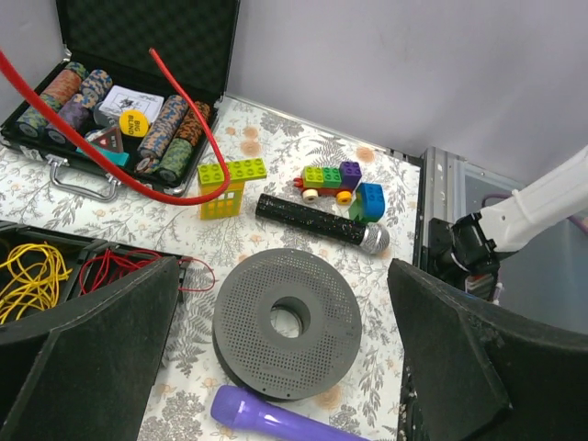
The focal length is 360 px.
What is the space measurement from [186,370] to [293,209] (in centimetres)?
28.9

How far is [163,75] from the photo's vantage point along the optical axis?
669mm

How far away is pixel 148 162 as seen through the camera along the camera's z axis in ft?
1.905

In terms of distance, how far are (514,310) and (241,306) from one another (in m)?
0.501

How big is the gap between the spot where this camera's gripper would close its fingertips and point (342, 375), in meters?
0.355

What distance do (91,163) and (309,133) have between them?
408 millimetres

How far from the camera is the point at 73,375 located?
0.256 ft

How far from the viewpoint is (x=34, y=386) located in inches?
2.60

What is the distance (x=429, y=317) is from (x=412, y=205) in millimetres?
640

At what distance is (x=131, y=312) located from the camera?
0.106 metres

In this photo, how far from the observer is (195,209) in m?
0.599

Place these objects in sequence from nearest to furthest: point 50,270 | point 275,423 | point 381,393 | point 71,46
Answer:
point 275,423
point 50,270
point 381,393
point 71,46

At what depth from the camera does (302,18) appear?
24.64 inches

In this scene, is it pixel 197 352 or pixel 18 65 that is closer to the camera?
pixel 197 352

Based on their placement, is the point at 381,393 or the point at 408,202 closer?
the point at 381,393

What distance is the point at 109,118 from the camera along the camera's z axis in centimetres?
62.1

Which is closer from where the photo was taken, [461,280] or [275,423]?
[275,423]

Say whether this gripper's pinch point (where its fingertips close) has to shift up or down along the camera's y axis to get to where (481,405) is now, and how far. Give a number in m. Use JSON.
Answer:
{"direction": "down", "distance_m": 0.022}

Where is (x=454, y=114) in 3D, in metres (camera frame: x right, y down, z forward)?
(0.336, -0.220, 0.718)

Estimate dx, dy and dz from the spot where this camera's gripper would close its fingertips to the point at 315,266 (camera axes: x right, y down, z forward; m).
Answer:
(0.043, 0.044, 0.370)

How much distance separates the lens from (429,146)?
0.797 m

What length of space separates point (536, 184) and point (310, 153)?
0.387 metres

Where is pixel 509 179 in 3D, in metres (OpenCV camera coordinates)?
(0.506, -0.100, 0.810)

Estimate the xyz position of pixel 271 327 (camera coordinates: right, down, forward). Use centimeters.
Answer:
(-2.0, 13.2, 46.1)

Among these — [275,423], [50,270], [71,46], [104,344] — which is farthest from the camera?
[71,46]

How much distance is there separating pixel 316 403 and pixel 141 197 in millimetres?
414

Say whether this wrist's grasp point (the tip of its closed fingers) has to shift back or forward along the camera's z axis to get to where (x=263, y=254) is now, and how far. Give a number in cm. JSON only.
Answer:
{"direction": "forward", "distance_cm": 36.1}
